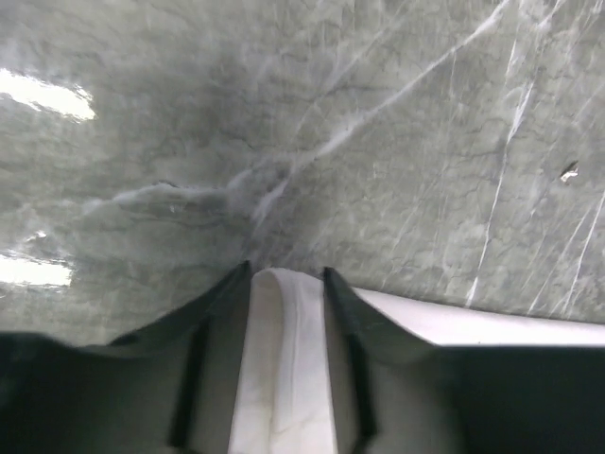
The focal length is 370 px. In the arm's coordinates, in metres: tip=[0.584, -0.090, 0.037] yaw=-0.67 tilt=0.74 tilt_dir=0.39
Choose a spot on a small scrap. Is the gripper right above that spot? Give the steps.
Small scrap: at (570, 170)
Where the gripper would land: (272, 260)
Gap right in the image ≈ 0.187 m
Gap up in the image ≈ 0.036 m
Image right, in the arm's axes = (cos(yaw), sin(yaw)) = (cos(-0.67), sin(-0.67)) = (0.784, -0.621)
Image up, in the arm's axes = (-sin(yaw), cos(yaw)) = (0.621, 0.784)
Move = gap right × image right + gap up × image up = 0.187 × (0.784, -0.621) + 0.036 × (0.621, 0.784) = (0.169, -0.088) m
Target = tip + move = (0.584, -0.090) + (0.169, -0.088) = (0.753, -0.178) m
Distance to move = √(0.169² + (-0.088)²) = 0.191 m
Lined up (within 0.02 m)? 0.191 ≥ 0.02, so no
